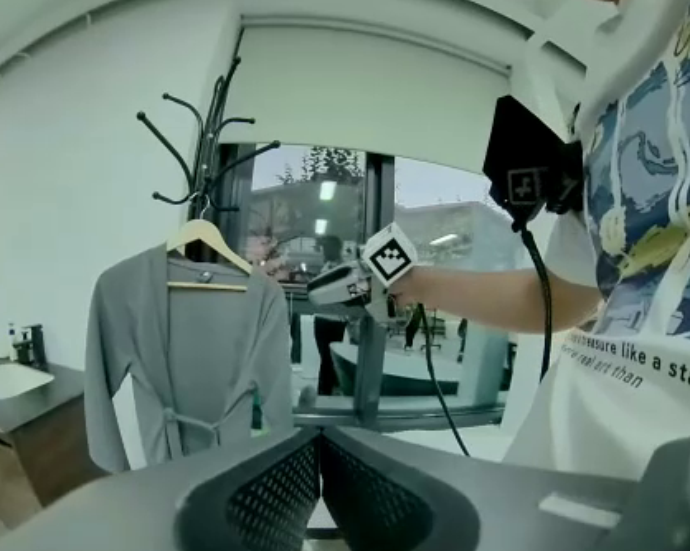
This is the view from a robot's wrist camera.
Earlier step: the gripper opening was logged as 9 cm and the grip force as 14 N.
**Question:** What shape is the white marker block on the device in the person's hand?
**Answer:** Roughly a cube

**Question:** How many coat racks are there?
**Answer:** One coat rack

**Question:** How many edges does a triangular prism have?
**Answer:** A triangular prism has nine edges.

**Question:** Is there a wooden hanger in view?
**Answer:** Yes, there is a wooden hanger in view.

**Question:** Camera-to-spot at column 370, row 185 range?
**Answer:** It's roughly 1.111 m from the lens.

**Question:** How far is the spot at column 195, row 360 from me, looking through this camera?
**Answer:** 0.503 m or so.

**Question:** Would you say the robe at column 189, row 358 sits under 0.24 m away from the camera?
**Answer:** Nope.

**Question:** Given the spot at column 347, row 215 and the spot at column 190, row 292, return the one farther from the camera.
**Answer:** The spot at column 347, row 215 is farther.

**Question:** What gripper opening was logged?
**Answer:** The logged gripper opening was 9 cm.

